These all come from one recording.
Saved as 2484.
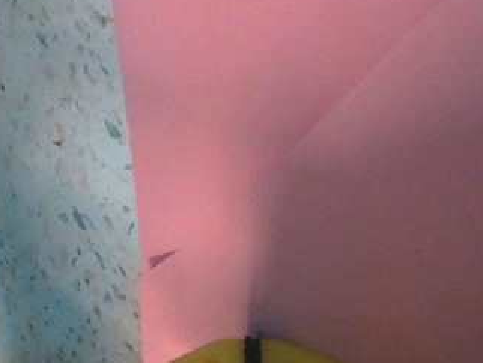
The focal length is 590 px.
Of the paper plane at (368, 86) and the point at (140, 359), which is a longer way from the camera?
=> point at (140, 359)
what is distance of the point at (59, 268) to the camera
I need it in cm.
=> 13.5
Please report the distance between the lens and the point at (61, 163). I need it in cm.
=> 11.9
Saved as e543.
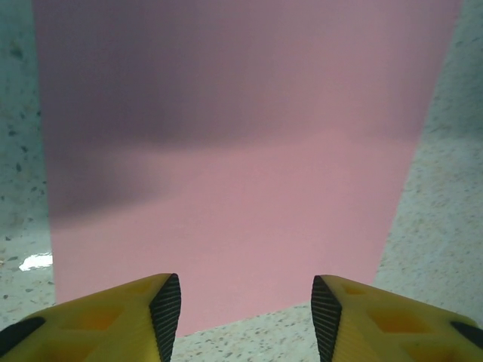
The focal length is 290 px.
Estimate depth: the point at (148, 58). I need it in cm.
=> 10.1
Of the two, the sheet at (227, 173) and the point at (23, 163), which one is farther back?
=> sheet at (227, 173)
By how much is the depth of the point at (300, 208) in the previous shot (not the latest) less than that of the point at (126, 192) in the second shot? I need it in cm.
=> 3.2
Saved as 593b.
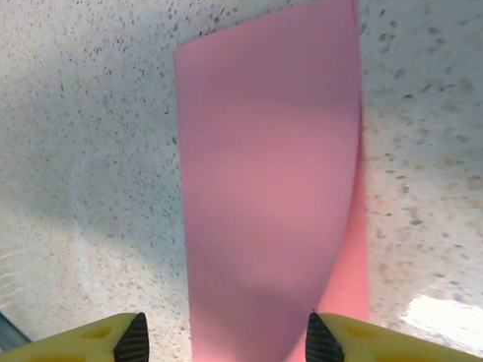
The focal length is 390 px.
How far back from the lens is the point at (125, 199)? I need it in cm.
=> 25.8
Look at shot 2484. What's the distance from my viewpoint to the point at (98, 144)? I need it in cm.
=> 10.8
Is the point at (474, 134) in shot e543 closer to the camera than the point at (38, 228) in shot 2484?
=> no
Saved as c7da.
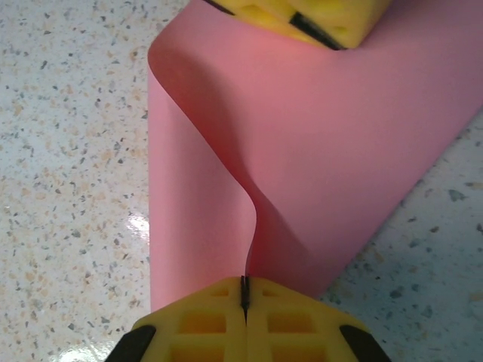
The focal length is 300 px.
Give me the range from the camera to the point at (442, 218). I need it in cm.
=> 8.8
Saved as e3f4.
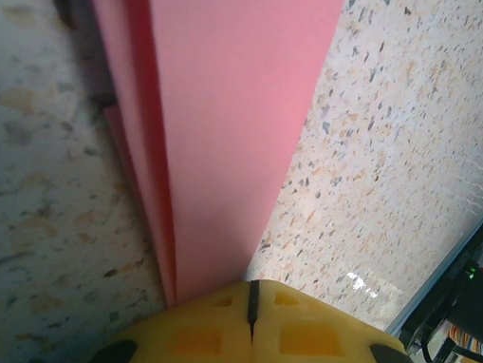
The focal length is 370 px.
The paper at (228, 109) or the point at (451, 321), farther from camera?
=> point at (451, 321)
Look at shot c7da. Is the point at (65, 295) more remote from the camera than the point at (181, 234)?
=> yes
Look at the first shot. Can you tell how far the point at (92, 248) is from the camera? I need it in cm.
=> 12.2
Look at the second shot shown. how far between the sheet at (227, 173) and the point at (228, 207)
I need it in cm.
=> 1.7
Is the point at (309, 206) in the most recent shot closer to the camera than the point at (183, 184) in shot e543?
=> yes
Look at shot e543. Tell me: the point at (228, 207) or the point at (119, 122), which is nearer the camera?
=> point at (119, 122)
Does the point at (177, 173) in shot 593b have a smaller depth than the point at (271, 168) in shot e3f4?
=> no
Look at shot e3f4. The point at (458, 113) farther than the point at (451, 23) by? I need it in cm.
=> 4.8
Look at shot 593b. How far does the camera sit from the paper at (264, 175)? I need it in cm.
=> 17.5
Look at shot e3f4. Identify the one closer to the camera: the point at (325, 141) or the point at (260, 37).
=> point at (260, 37)
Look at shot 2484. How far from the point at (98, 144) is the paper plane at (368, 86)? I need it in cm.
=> 5.8
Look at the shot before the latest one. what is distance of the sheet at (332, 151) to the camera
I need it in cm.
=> 9.2
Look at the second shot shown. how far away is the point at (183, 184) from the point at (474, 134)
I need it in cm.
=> 21.6
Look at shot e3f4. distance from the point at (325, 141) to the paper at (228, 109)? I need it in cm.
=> 4.1
